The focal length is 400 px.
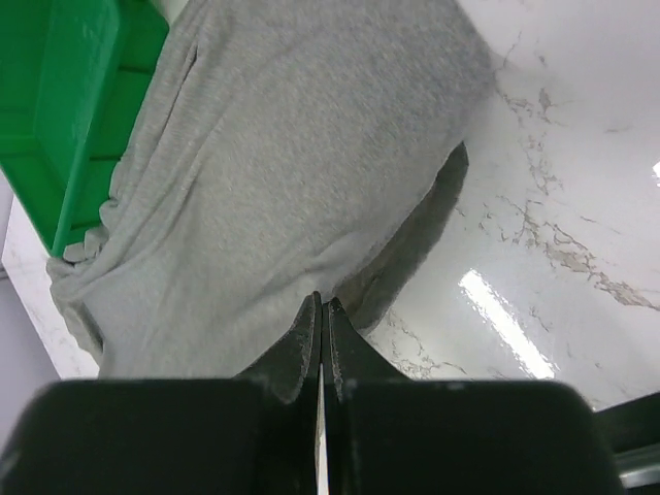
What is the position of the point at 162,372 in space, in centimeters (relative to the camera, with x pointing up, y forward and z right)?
(-17.0, 54.8, -22.7)

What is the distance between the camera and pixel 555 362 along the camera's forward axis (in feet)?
0.85

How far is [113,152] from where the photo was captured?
1.564 ft

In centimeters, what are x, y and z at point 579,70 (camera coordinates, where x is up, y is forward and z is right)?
(9.7, 21.8, 13.7)

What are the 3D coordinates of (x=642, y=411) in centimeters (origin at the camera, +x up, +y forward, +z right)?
(-9.7, 23.7, 18.7)

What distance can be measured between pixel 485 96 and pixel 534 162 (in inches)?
2.00

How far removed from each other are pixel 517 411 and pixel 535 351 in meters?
0.27

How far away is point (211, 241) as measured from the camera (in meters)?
0.44

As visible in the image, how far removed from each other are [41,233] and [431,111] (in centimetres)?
55.6

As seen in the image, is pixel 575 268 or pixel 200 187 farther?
pixel 200 187

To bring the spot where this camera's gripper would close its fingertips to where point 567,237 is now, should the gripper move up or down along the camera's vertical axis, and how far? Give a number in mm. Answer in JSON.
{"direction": "up", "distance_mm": 27}

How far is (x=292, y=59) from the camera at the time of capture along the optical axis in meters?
0.33

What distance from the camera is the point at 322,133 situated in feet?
1.06

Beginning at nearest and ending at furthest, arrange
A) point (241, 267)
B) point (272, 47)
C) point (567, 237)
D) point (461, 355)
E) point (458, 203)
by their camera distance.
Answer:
point (567, 237)
point (458, 203)
point (461, 355)
point (272, 47)
point (241, 267)

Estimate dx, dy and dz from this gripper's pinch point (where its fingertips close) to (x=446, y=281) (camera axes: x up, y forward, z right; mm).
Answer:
(-3, 142, 87)

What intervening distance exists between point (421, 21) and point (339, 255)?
176 millimetres

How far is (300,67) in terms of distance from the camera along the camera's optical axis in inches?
12.67

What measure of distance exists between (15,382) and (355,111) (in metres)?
0.93

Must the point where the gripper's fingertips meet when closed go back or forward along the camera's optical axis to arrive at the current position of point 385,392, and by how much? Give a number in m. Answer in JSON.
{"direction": "back", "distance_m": 0.116}

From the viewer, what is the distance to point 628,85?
20.8cm

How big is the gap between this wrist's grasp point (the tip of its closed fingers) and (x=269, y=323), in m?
0.26

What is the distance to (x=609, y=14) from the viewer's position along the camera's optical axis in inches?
8.11

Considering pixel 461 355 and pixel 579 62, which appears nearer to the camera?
pixel 579 62

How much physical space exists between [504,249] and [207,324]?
34.1cm

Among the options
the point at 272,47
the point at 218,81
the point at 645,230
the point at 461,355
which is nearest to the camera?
the point at 645,230

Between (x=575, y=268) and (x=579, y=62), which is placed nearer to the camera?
(x=579, y=62)

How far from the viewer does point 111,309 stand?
61.8cm
